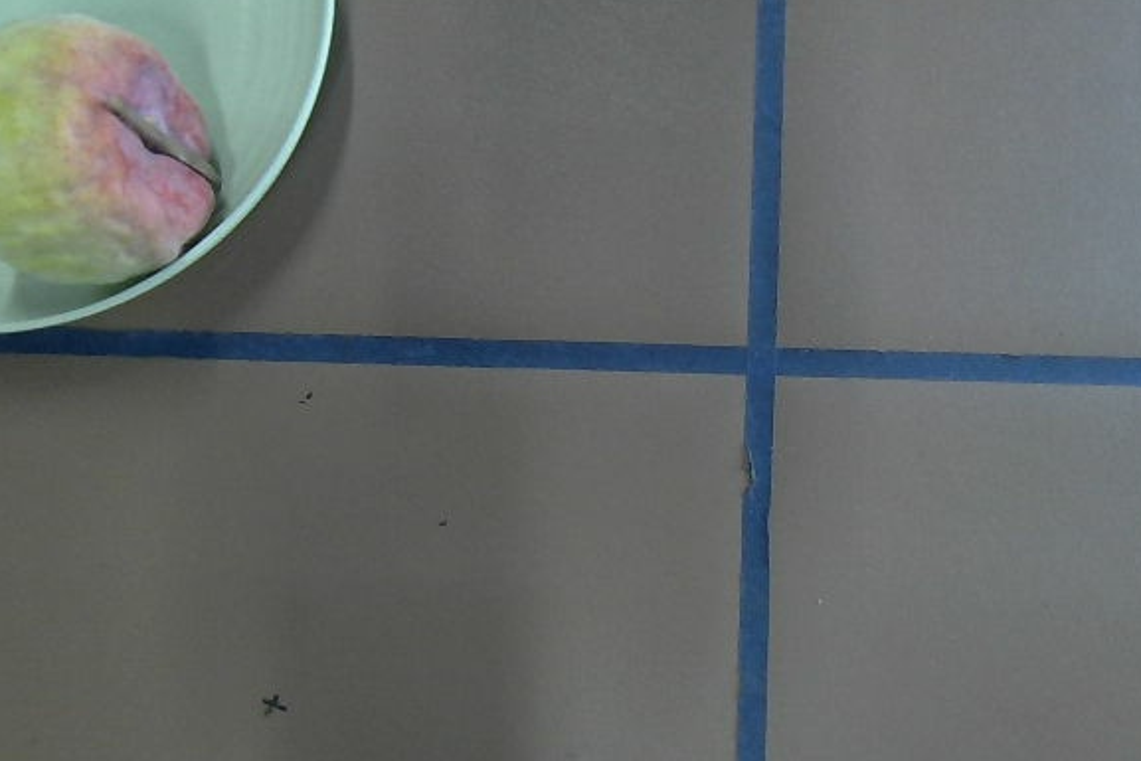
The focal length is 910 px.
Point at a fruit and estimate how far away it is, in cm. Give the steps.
Position in the image: (89, 172)
Edges: (90, 18), (90, 281)
Size in pixels = 281 - 18 = 263 px
True size ~ 7.6 cm
Depth = focal length * true size / size in pixels = 910 * 7.6 / 263 = 26.3 cm
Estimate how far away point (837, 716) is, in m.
0.319
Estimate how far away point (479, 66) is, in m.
0.326
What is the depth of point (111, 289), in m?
0.298
